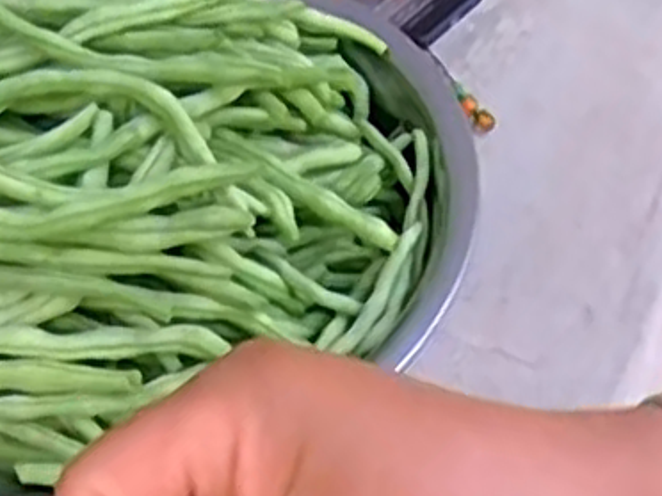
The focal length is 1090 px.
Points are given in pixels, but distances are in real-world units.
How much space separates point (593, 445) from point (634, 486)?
0.45 inches

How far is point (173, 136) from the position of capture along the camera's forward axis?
0.440 meters

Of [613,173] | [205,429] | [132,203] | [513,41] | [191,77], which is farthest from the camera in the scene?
[513,41]

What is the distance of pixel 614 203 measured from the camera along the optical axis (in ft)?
2.110

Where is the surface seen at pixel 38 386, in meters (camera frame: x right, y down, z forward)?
(-0.111, 0.053, 0.419)

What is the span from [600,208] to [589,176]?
2.3cm

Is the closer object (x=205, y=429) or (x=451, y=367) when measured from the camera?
(x=205, y=429)

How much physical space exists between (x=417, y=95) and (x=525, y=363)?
15.1 cm

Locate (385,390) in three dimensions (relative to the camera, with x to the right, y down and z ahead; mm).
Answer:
(11, 30, 229)

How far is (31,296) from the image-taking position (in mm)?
426

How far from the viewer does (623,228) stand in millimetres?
634

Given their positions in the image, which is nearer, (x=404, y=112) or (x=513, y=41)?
(x=404, y=112)

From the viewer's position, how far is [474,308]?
0.587 metres

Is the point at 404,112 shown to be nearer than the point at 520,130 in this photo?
Yes

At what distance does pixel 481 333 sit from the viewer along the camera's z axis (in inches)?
22.79

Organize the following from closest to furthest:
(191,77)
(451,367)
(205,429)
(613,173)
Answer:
1. (205,429)
2. (191,77)
3. (451,367)
4. (613,173)

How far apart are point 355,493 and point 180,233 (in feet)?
0.747

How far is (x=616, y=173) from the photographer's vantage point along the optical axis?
65.8 cm

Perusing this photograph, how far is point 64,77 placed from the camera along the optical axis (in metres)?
0.443

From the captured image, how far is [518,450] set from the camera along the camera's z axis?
21.9 centimetres

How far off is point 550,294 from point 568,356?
4.0 centimetres

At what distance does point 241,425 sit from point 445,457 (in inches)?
1.61

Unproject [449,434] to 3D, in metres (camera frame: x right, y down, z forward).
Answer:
(0.024, 0.038, 0.220)
